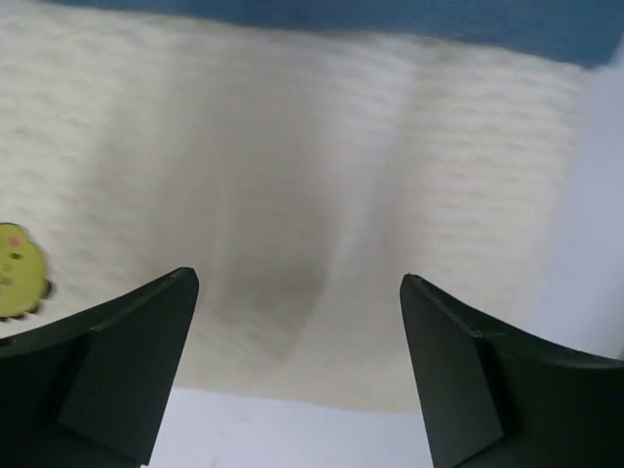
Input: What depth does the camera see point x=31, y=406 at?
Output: 65 mm.
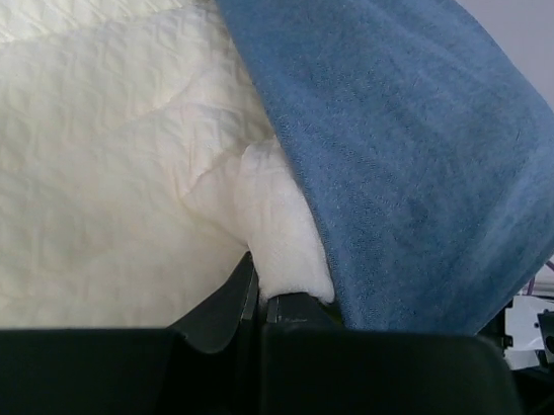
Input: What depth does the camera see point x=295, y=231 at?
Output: 120 mm.
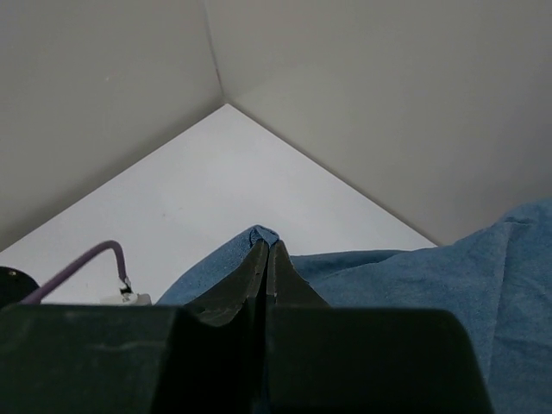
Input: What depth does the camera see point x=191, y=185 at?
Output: 652 mm.
